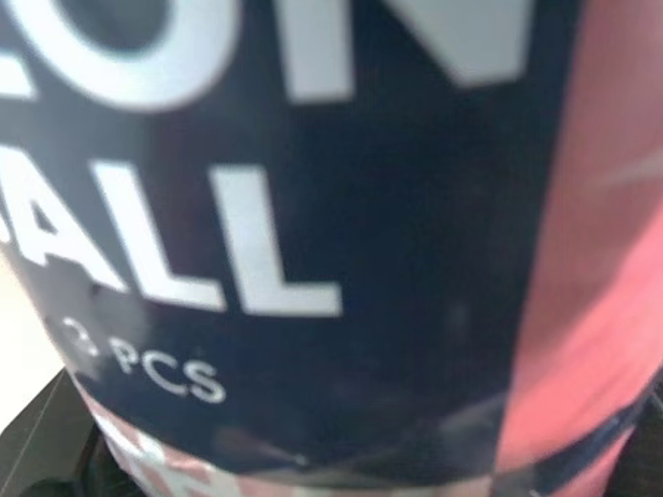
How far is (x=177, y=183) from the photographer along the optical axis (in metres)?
0.04

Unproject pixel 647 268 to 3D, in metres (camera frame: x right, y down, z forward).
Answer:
(0.028, 0.002, 0.051)

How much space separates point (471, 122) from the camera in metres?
0.04

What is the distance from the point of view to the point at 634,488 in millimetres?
64

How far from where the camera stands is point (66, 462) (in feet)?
0.19

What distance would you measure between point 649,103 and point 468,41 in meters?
0.01

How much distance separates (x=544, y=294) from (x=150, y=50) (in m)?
0.04

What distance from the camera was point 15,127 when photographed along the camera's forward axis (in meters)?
0.05

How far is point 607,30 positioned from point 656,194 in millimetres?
15

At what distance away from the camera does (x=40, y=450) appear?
59 millimetres

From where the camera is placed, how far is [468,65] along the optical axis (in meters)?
0.04

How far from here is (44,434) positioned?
61 millimetres

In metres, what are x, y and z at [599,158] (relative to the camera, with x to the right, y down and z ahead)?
(0.020, -0.007, 0.044)

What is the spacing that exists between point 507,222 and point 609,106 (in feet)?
0.04

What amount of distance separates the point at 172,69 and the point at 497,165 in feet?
0.08

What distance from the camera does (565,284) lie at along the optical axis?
0.05 m

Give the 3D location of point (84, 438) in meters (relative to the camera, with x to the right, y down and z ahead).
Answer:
(-0.027, 0.021, 0.060)
